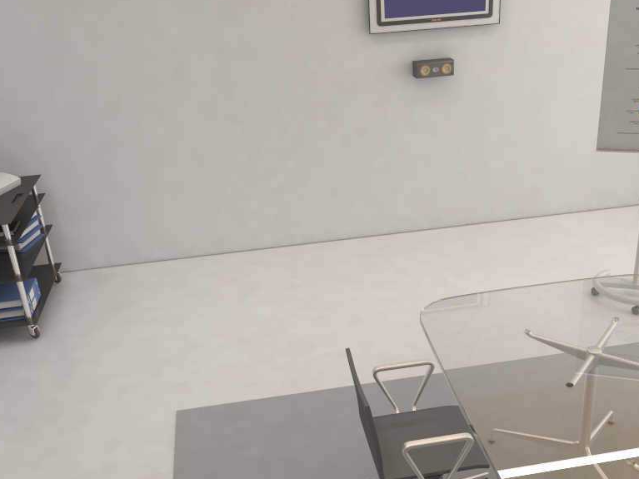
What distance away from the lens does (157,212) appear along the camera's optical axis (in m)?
5.88

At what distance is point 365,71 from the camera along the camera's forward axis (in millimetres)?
5685

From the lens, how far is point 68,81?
5404mm

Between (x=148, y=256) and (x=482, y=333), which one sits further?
(x=148, y=256)

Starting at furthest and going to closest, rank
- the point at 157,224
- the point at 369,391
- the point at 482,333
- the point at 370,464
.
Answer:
the point at 157,224 → the point at 369,391 → the point at 370,464 → the point at 482,333

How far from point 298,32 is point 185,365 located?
8.44 feet

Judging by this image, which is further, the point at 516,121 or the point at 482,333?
the point at 516,121

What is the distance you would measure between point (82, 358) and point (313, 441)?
176 cm

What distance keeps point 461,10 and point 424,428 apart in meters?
3.52

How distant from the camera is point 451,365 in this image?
3112mm

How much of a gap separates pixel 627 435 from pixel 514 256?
10.3 ft

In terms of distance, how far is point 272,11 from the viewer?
5418mm

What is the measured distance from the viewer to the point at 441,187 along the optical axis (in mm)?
6151

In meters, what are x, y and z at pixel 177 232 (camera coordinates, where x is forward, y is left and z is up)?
(5.97, 1.14, 0.06)

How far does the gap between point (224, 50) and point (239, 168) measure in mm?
912

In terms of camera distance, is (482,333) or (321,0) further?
(321,0)

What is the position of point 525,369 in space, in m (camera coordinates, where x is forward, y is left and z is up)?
(3.05, -0.86, -0.54)

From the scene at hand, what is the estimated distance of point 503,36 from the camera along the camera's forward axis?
573 cm

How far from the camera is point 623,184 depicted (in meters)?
6.39

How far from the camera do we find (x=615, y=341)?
126 inches

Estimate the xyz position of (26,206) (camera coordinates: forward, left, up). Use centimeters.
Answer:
(533, 209, 24)

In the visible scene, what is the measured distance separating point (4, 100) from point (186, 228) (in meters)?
1.61

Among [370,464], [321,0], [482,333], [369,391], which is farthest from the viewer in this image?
[321,0]
